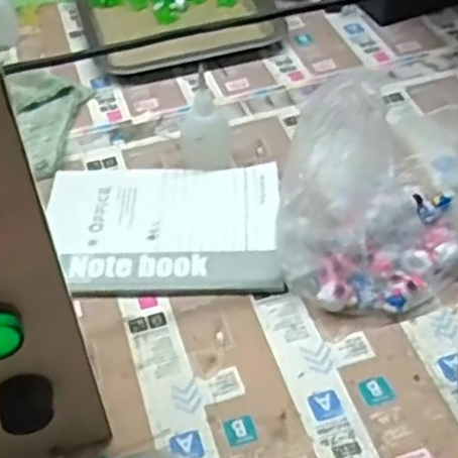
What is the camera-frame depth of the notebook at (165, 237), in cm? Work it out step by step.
Edges: (50, 234), (276, 223)
Actual span across the line of sight ≈ 18.8 cm
Span in pixels = √((276 - 50)² + (234 - 223)²) = 226 px
Focal length ≈ 730 px
Depth = focal length × actual span / span in pixels = 730 × 18.8 / 226 = 60.7 cm
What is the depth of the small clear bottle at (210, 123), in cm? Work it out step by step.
Edges: (200, 63), (209, 170)
Actual span across the line of sight ≈ 9.2 cm
Span in pixels = √((209 - 200)² + (170 - 63)²) = 107 px
Depth = focal length × actual span / span in pixels = 730 × 9.2 / 107 = 62.8 cm
